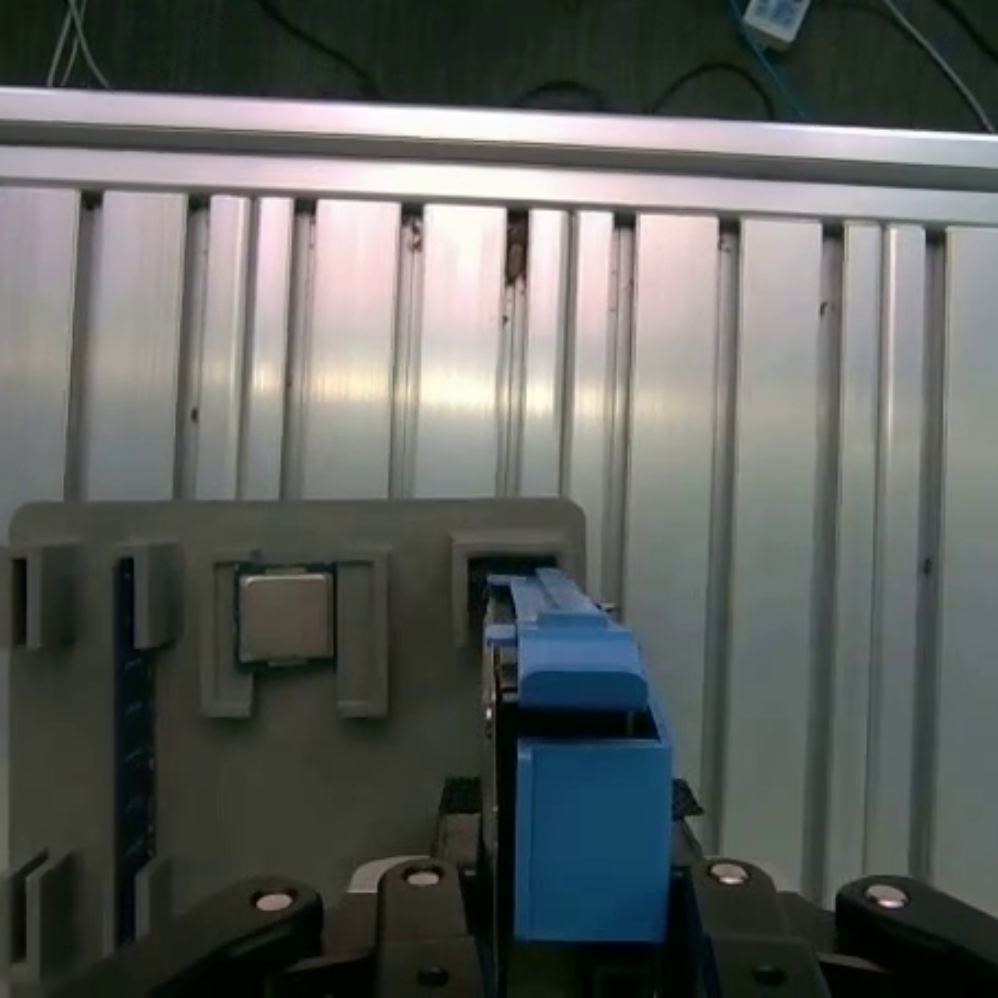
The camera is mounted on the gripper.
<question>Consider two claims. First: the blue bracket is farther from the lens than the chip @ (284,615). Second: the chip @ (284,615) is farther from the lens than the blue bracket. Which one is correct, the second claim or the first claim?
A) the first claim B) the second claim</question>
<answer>B</answer>
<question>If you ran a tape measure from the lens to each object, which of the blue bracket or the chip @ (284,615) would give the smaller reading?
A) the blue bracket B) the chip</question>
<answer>A</answer>
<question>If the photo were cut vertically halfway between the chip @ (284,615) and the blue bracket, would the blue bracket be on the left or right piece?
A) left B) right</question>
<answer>B</answer>
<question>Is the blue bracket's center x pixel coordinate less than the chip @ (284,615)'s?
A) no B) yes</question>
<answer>A</answer>
